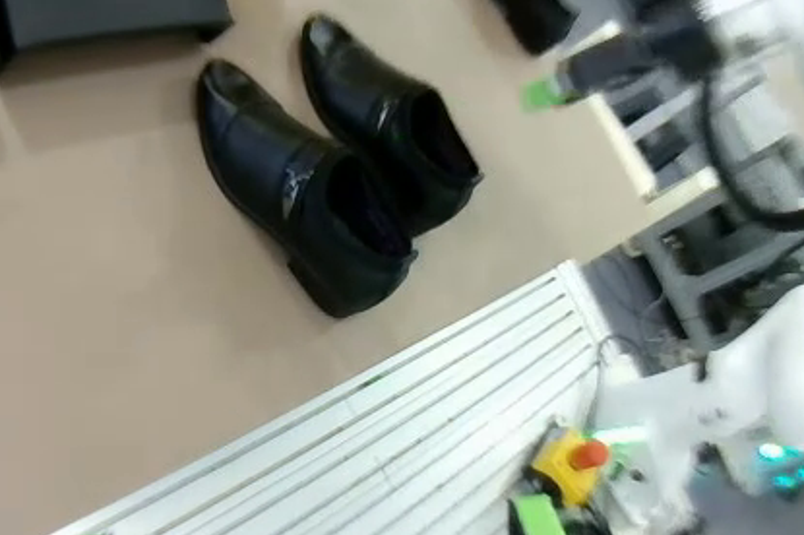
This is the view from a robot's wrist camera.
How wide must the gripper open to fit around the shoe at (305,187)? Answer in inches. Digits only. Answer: 3.9
